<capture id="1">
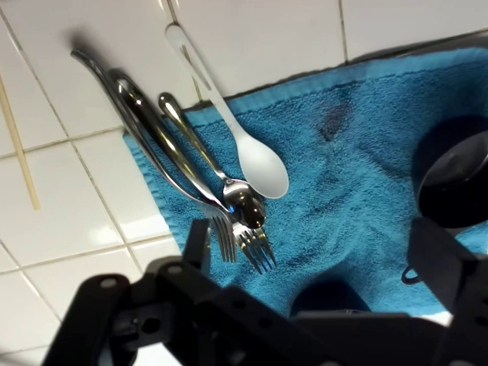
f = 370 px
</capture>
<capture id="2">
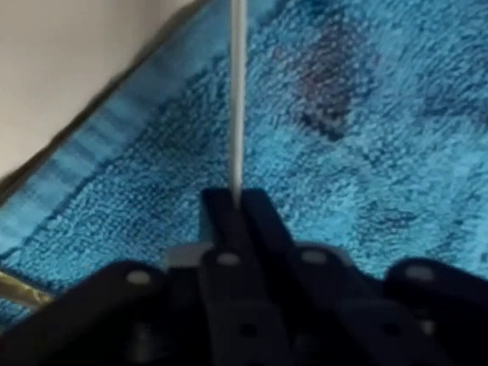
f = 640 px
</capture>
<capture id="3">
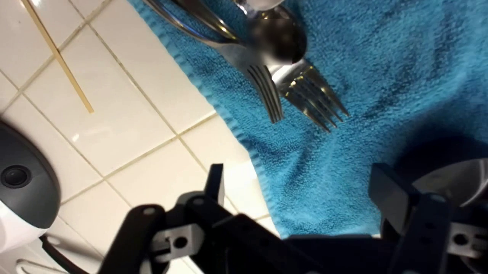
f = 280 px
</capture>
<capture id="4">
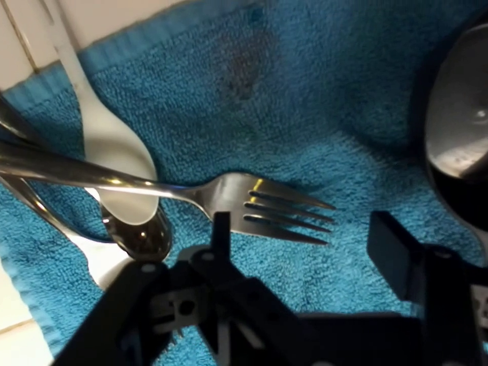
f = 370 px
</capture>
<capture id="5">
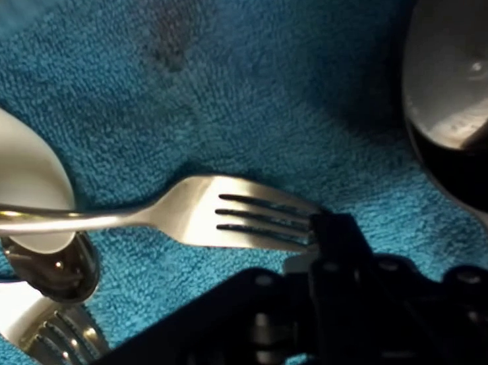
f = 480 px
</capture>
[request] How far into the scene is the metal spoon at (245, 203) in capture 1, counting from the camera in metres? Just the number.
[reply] 0.320
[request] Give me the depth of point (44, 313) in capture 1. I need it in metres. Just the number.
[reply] 0.398
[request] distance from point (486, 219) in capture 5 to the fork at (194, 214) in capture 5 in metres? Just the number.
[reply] 0.097
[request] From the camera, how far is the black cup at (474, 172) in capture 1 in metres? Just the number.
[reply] 0.316
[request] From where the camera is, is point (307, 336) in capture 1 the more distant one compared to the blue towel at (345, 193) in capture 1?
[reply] No.
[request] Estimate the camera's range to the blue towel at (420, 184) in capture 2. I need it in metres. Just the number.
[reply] 0.205
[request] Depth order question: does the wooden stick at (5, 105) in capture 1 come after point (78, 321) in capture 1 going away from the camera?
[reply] Yes.
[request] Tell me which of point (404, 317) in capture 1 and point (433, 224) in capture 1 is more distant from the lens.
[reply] point (433, 224) in capture 1
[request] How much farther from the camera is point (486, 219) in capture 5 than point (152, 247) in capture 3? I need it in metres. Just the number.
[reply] 0.054
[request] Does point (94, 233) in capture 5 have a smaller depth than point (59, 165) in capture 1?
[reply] Yes.
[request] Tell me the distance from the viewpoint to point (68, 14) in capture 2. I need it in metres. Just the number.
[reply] 0.155
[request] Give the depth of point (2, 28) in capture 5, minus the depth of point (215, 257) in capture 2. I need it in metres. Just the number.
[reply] 0.039
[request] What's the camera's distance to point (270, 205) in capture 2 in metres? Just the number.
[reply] 0.159
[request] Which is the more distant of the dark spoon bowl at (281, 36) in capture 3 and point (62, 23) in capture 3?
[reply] point (62, 23) in capture 3
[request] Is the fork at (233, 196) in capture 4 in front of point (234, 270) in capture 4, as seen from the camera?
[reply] No.
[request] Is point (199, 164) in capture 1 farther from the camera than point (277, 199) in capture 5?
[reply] Yes.
